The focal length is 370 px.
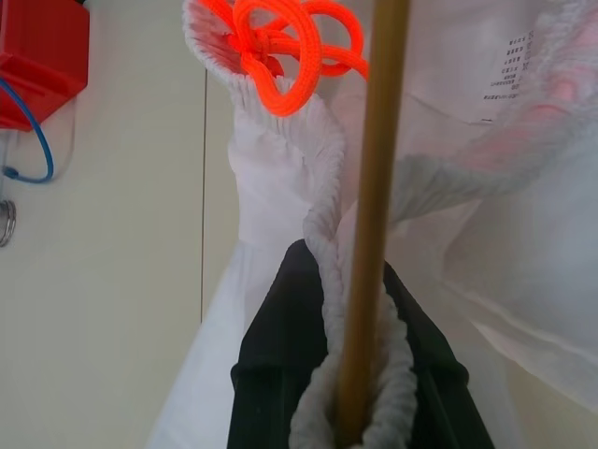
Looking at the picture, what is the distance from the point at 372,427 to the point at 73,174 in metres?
0.42

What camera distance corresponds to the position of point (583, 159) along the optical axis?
124 millimetres

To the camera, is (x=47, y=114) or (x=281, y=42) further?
(x=47, y=114)

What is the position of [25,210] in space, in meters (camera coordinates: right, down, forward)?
(-0.336, -0.021, 0.449)

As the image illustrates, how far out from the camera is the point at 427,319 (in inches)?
2.83

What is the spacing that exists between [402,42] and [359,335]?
53 mm

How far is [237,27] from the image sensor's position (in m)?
0.10

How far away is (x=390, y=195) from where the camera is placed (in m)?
0.07

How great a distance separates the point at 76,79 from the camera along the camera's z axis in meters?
0.40

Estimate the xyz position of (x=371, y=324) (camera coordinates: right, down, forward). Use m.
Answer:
(0.013, 0.018, 0.068)

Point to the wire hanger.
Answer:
[373,187]

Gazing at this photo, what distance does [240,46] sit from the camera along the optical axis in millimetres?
103

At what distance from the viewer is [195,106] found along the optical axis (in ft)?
0.91

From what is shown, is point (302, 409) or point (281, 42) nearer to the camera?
point (302, 409)

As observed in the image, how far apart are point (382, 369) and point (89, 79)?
1.517 feet

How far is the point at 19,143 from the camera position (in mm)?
491

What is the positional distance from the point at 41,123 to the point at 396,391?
1.790 ft

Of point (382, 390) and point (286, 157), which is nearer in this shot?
point (382, 390)
